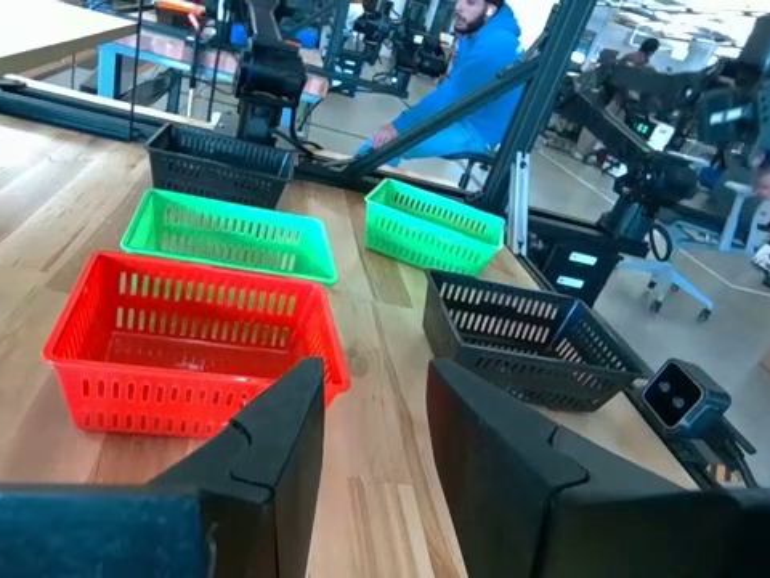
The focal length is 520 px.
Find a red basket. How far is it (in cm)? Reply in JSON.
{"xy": [178, 336], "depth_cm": 36.9}
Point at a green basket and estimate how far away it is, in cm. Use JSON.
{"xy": [427, 232], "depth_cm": 55.6}
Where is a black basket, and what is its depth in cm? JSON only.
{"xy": [528, 337], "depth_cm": 48.9}
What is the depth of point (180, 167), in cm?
55.9
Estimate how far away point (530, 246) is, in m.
0.84
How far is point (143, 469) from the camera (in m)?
0.27
